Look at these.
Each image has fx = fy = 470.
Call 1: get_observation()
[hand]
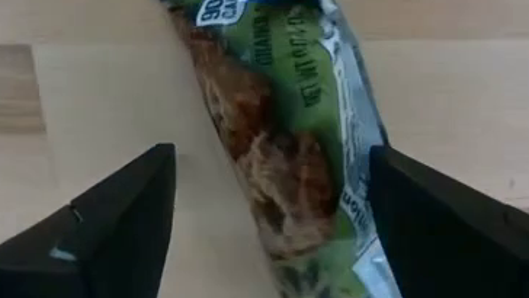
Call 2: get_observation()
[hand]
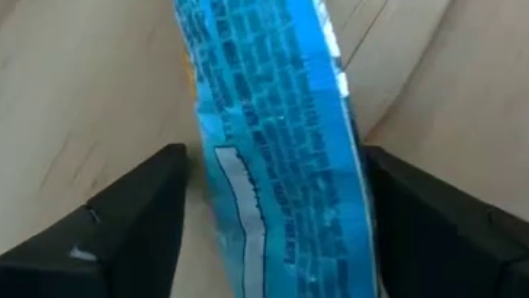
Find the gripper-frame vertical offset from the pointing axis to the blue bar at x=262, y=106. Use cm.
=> up: 2.3 cm
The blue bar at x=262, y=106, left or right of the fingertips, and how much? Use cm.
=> left: 0.4 cm
